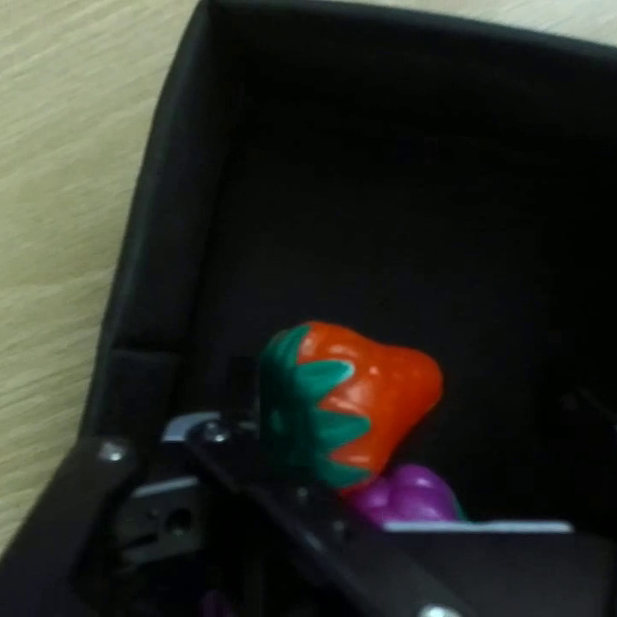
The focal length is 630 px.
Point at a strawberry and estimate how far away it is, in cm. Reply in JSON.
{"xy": [368, 394], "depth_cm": 14.1}
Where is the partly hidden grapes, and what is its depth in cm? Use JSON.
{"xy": [411, 497], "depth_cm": 14.2}
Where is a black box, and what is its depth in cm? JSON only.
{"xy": [151, 213], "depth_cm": 13.4}
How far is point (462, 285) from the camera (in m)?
0.189
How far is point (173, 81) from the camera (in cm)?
13.2
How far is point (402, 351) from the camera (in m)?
0.154
